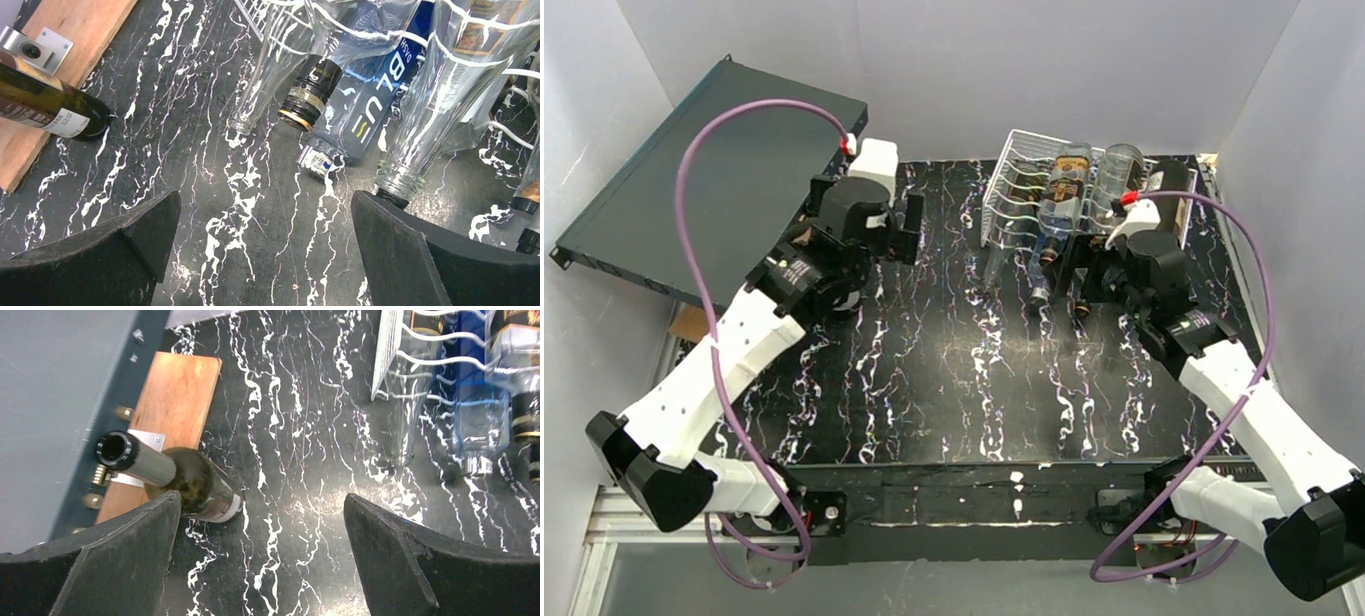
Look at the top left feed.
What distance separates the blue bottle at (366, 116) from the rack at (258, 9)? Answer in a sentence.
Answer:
The direct distance between the blue bottle at (366, 116) and the rack at (258, 9) works out to 25.0 centimeters.
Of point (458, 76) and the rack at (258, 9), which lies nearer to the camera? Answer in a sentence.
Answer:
Comparing point (458, 76) and the rack at (258, 9), the smaller distance from the camera belongs to point (458, 76).
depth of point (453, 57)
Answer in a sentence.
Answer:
Seen from the camera, point (453, 57) lies at a depth of 20.4 centimeters.
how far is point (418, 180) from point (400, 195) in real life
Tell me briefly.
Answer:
Straight-line distance, point (400, 195) to point (418, 180): 1.5 centimeters.
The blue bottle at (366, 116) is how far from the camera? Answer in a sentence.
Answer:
Measured from the camera, the blue bottle at (366, 116) is 30.4 centimeters away.
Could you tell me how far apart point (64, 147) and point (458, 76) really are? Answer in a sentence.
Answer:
distance from point (64, 147) to point (458, 76) is roughly 55.5 centimeters
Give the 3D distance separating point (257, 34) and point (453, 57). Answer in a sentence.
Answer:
In the real scene, point (257, 34) and point (453, 57) are separated by 28.7 centimeters, point to point.
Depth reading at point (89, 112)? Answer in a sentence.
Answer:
Point (89, 112) lies at roughly 45.3 centimeters from the camera.
